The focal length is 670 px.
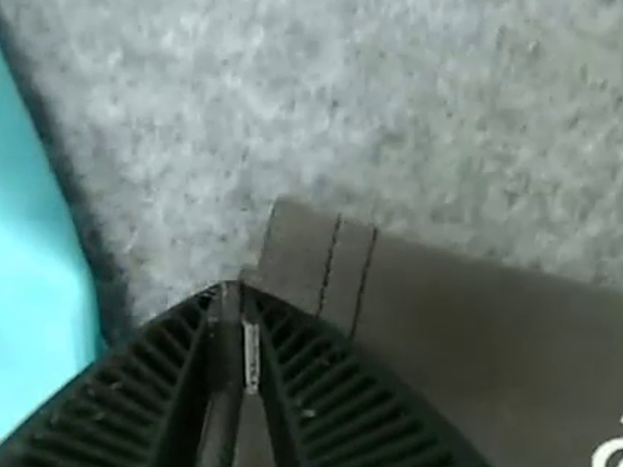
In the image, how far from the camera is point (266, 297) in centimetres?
12.0

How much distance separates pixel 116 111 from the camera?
4.60 inches

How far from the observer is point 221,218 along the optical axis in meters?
0.125

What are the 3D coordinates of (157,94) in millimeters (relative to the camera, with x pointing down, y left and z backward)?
(-25, 27, -117)

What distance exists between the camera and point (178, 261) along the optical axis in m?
0.127

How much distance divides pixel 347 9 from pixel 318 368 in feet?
0.195

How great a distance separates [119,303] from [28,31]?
0.052m

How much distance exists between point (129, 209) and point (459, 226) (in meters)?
0.061

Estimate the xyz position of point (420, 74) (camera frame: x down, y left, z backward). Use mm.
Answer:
(-28, -19, -118)

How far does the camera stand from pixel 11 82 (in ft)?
0.362

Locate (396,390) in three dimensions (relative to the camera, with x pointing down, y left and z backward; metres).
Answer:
(0.022, -0.012, -0.097)

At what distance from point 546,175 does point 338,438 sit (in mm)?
66

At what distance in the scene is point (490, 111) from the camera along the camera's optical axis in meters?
0.121

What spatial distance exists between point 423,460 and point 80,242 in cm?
7.4

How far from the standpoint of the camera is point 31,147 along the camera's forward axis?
11.3 cm

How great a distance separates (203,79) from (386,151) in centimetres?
3.5

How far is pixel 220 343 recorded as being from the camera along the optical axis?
0.118 meters

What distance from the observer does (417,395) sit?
96mm
